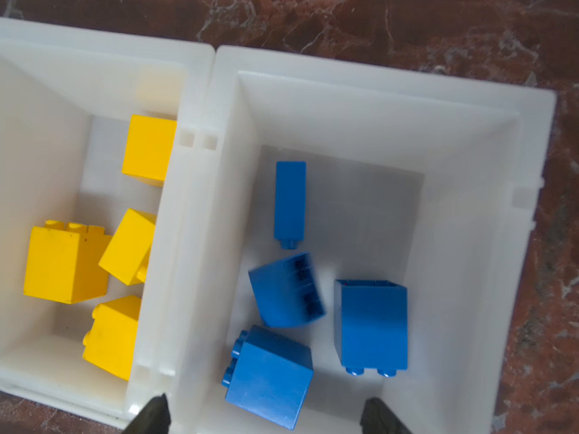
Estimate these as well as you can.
**Question:** Of the yellow lego at [66, 277] or the small blue studded plastic brick at [370, 302], which would a left-moving sweep hit last?
Options: the yellow lego | the small blue studded plastic brick
**Answer:** the yellow lego

**Question:** If I put my fingers on the left side of the small blue studded plastic brick at [370, 302], from the camera's view, are they between the small blue studded plastic brick at [370, 302] and the yellow lego at [66, 277]?
Options: no | yes
**Answer:** yes

